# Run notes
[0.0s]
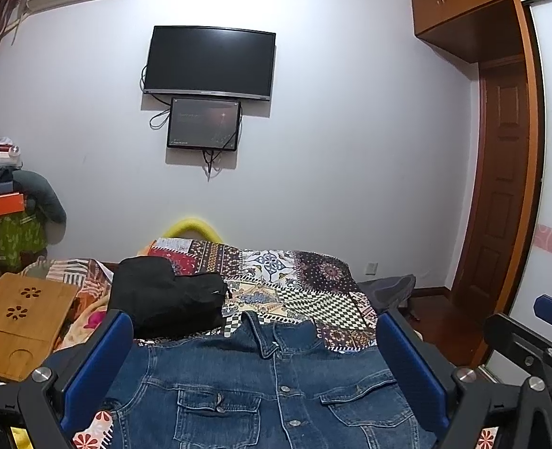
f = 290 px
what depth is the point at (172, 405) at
approximately 35.3 cm
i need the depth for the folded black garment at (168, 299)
approximately 54.2 cm
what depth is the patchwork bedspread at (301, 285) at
approximately 94.3 cm
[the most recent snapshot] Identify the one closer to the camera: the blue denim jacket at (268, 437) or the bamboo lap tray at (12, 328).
the blue denim jacket
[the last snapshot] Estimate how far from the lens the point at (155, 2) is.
approximately 128.9 cm
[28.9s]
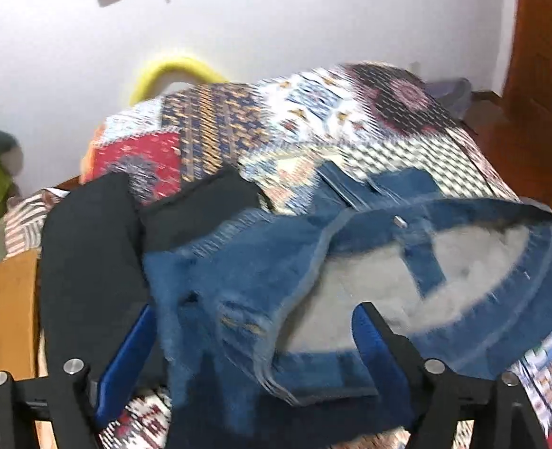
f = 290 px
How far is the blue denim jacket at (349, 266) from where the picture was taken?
approximately 25.0 cm
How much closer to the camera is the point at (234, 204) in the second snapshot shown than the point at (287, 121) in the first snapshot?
135.5 cm
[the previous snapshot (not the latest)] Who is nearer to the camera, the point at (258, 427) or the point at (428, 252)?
the point at (258, 427)
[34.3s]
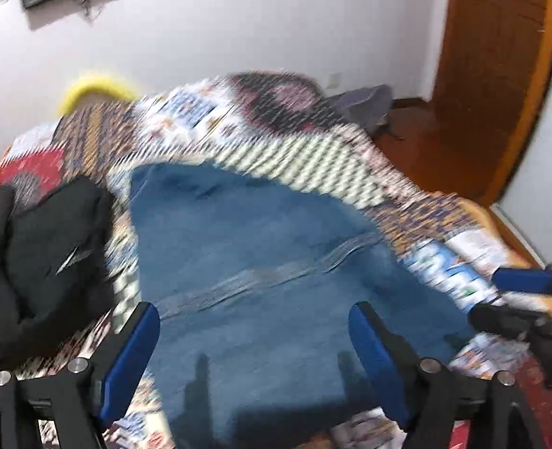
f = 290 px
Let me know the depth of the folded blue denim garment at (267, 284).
approximately 21.1 cm
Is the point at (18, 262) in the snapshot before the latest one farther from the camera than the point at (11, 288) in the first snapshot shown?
nope
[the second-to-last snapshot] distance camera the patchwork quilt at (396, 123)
approximately 48.3 cm
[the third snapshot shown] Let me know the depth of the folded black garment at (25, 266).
approximately 19.6 cm
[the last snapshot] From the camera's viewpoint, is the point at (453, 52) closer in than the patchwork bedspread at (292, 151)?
nope
